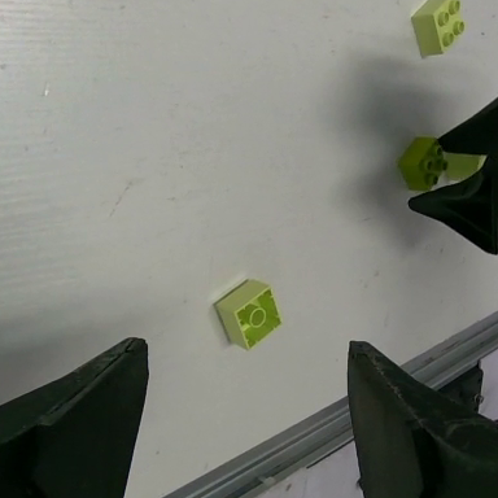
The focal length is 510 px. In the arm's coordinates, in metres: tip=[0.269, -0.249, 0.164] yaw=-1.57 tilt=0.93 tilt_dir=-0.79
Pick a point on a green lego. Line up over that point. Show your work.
Green lego: at (438, 23)
Where the gripper would land: (52, 267)
Offset right in the image ≈ 0.288 m
Offset up in the image ≈ 0.146 m
Image right, in the arm's axes = (cos(yaw), sin(yaw)) = (cos(-1.57), sin(-1.57)) = (0.001, -1.000)
Image up, in the arm's axes = (-sin(yaw), cos(yaw)) = (1.000, 0.001)
Move = offset right · image right + offset up · image up = 0.288 · (0.001, -1.000) + 0.146 · (1.000, 0.001) = (0.146, -0.288) m
Goal = tip + move = (0.269, -0.249) + (0.146, -0.288) = (0.415, -0.537) m
Distance to move = √(0.146² + (-0.288)²) = 0.323 m
Already lined up (within 0.02 m)? 0.323 ≥ 0.02, so no
